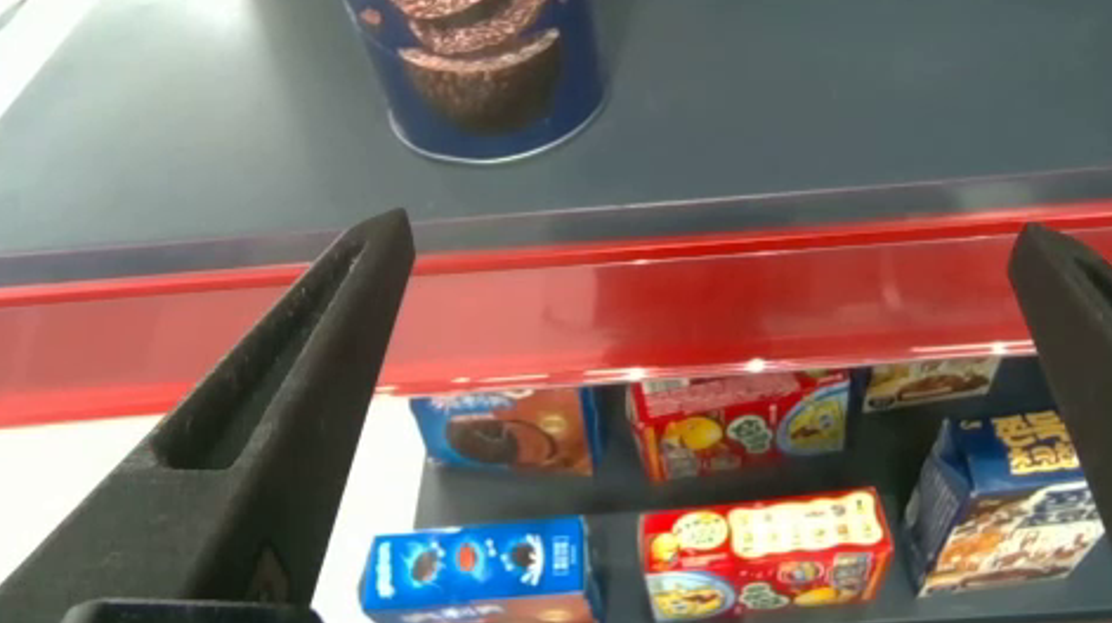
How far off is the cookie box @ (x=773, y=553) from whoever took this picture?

45.2 centimeters

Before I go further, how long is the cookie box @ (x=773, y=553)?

14.6 centimeters

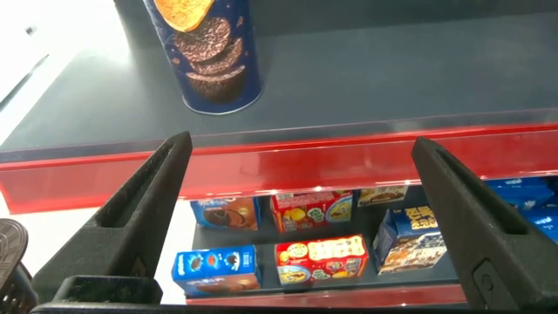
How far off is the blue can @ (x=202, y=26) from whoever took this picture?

16.7 centimeters

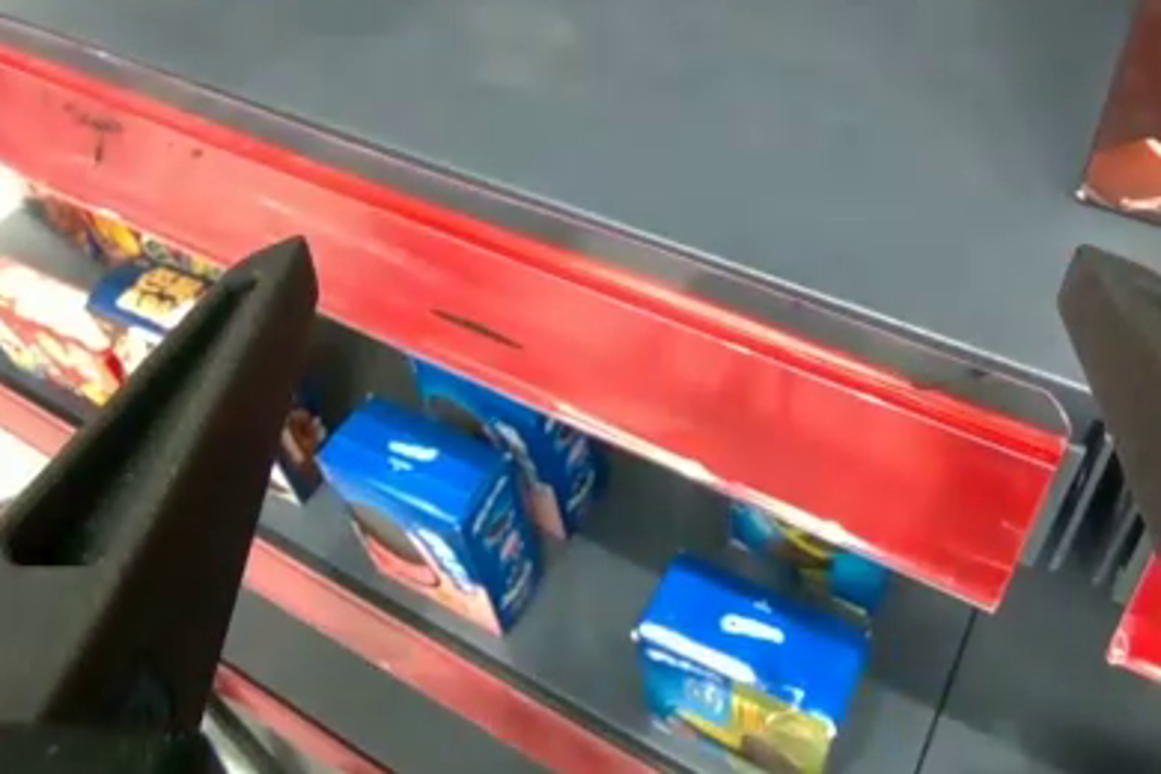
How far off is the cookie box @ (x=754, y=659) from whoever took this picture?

43.3 centimeters

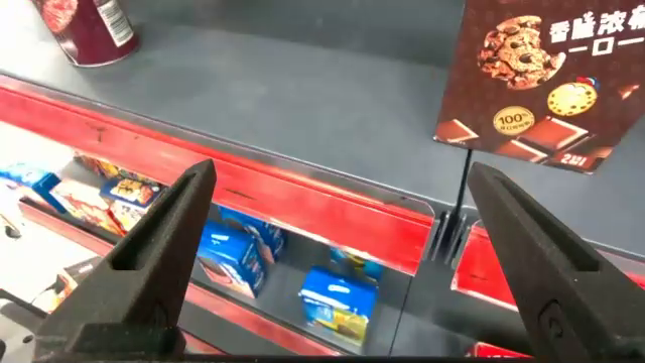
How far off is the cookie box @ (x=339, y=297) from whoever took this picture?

44.0 centimeters

